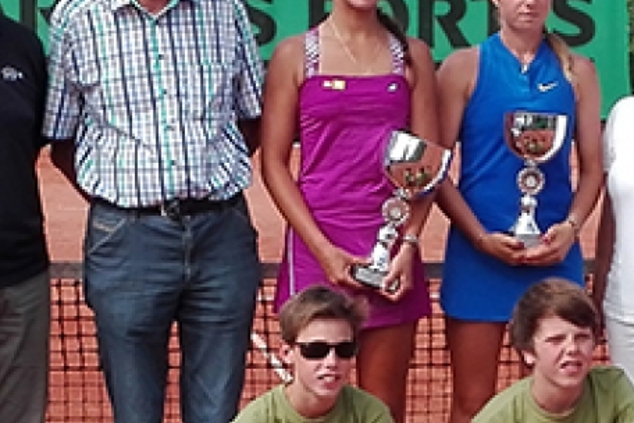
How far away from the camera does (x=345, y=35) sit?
158 inches

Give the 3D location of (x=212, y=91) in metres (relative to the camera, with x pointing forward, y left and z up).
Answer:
(3.98, 0.26, 0.30)

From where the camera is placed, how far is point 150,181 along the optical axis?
3.90 metres

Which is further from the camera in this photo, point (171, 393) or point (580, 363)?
point (171, 393)

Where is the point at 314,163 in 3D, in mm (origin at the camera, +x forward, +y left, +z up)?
(4017, 5, 123)

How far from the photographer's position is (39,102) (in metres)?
3.99

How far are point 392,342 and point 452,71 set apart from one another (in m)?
0.73

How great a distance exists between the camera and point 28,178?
13.0 ft

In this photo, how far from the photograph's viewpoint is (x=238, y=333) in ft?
13.3

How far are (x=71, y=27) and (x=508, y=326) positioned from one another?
1360 mm

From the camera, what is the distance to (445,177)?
394 cm

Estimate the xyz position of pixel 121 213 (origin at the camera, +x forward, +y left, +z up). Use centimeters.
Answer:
(394, 49, -1)

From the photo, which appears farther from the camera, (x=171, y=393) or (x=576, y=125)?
(x=171, y=393)

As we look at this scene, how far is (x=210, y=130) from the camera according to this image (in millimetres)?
3980

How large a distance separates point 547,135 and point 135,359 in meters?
1.20

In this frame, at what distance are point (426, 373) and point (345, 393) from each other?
3737 millimetres

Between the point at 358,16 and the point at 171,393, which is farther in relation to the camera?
the point at 171,393

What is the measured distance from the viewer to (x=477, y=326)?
13.3 ft

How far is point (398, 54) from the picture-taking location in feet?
13.2

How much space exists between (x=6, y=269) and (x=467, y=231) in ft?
3.82

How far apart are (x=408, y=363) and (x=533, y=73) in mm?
830
